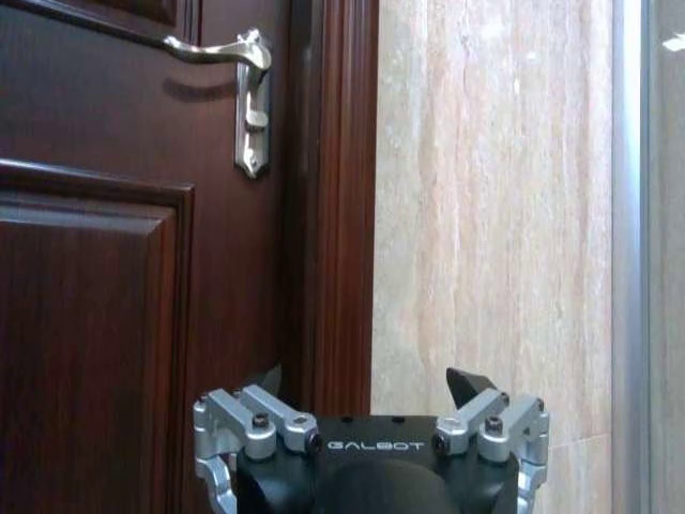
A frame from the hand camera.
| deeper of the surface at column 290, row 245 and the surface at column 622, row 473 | The surface at column 622, row 473 |
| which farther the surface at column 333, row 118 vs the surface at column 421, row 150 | The surface at column 421, row 150 |
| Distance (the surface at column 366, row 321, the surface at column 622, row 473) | 51.8 centimeters |
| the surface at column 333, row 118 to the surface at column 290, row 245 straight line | 12.9 centimeters |
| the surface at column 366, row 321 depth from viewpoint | 38.7 centimeters |
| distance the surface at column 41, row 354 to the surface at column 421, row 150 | 47.0 centimeters |
